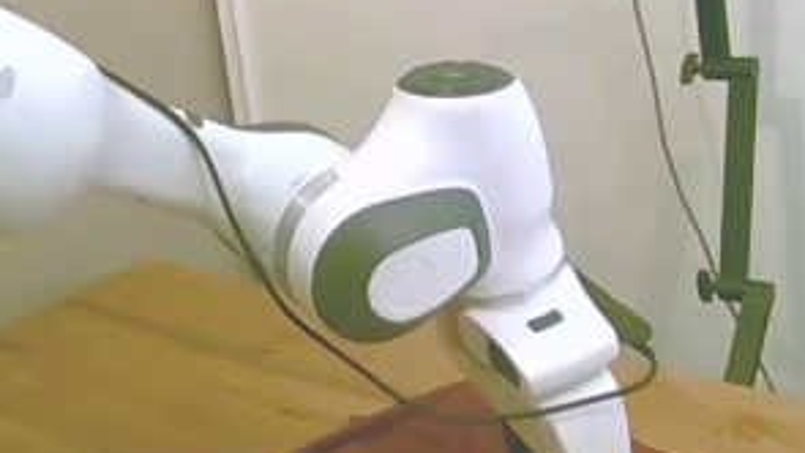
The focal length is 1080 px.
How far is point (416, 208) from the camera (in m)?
0.580
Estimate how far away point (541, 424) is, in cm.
65.5
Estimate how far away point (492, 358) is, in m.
0.643
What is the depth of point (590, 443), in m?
0.620
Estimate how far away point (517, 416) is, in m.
0.695
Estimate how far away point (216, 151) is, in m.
0.649
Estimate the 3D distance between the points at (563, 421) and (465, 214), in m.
0.137
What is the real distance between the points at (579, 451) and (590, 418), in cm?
2.0
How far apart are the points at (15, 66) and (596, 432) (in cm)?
38.8
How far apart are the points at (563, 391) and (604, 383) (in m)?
0.025
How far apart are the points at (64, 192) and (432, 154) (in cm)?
20.9
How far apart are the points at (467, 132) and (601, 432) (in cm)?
19.3
